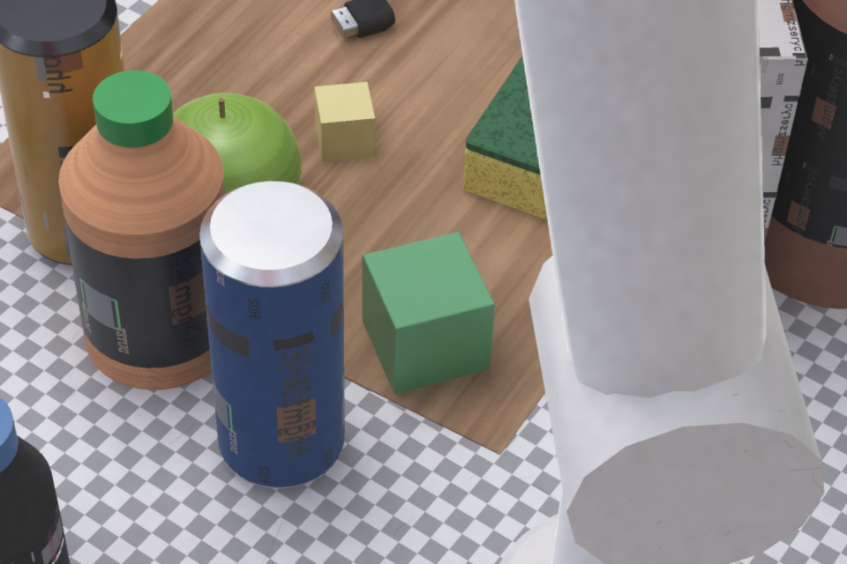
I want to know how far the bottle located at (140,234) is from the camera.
75.3 cm
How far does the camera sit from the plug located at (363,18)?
97.3 cm
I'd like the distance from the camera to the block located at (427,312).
80.1 cm
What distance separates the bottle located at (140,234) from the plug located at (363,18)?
26.1 cm
